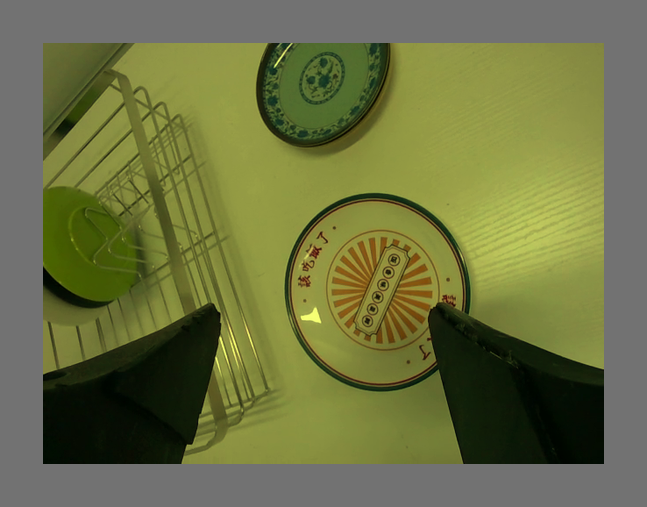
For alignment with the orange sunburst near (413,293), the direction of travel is right.
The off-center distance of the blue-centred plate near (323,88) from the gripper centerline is 0.4 centimetres to the right.
